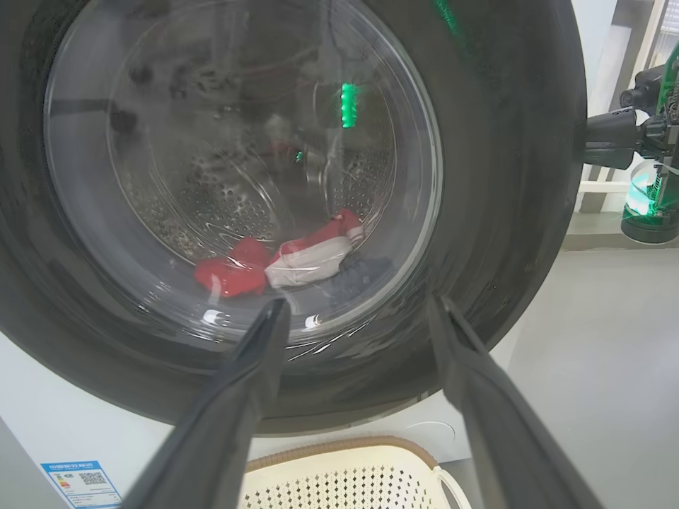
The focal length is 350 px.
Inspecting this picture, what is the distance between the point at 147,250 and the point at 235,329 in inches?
4.60

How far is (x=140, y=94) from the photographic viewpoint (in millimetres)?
285

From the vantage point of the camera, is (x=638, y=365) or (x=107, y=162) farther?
(x=638, y=365)

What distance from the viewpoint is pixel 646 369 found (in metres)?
0.69

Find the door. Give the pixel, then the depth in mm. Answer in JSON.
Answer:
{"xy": [504, 176], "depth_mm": 265}

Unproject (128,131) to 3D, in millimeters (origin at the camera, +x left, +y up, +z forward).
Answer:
(180, 106, 301)

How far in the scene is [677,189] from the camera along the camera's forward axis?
0.21m

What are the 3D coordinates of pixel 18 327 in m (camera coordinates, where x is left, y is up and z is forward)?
(0.257, -0.059, 0.287)

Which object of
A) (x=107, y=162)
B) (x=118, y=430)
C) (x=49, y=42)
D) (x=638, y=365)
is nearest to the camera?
(x=49, y=42)

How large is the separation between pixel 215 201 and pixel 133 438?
289 mm

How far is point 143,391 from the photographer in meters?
0.33

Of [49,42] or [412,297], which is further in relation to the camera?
[412,297]

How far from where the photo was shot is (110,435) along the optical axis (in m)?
0.40

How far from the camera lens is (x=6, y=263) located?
268mm

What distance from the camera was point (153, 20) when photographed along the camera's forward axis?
24.7 cm

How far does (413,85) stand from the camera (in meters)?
0.27

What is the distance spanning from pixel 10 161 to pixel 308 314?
0.896 ft

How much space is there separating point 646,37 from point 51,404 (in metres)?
1.72
